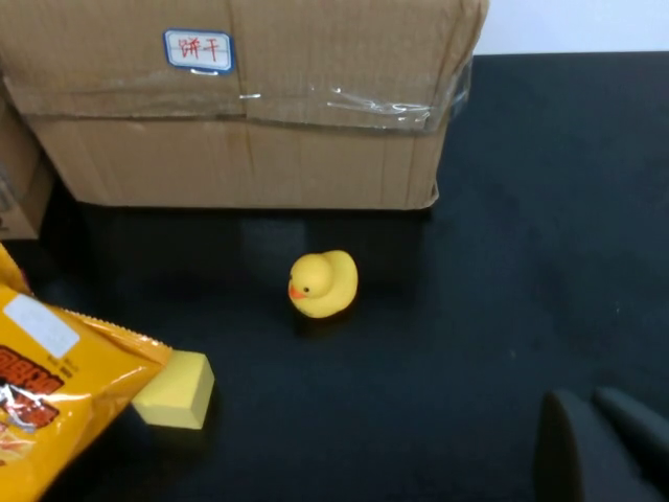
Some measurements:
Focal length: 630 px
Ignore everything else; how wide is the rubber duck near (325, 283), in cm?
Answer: Around 5.0cm.
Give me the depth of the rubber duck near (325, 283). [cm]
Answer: Around 41.7cm.
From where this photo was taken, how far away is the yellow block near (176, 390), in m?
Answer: Around 0.368m.
